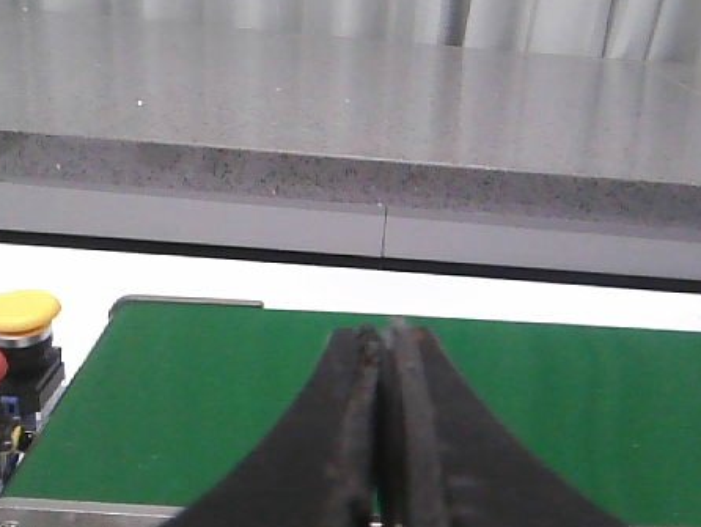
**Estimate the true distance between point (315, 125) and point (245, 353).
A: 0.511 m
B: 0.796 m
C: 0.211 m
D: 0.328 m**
D

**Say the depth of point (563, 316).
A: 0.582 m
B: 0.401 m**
A

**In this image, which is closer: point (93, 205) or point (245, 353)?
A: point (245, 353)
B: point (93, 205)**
A

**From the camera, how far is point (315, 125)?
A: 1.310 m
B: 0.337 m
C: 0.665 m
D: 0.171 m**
C

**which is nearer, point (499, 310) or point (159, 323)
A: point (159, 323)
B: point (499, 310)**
A

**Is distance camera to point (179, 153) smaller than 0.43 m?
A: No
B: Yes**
A

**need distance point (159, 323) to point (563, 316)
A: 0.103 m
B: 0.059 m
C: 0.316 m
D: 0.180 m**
C

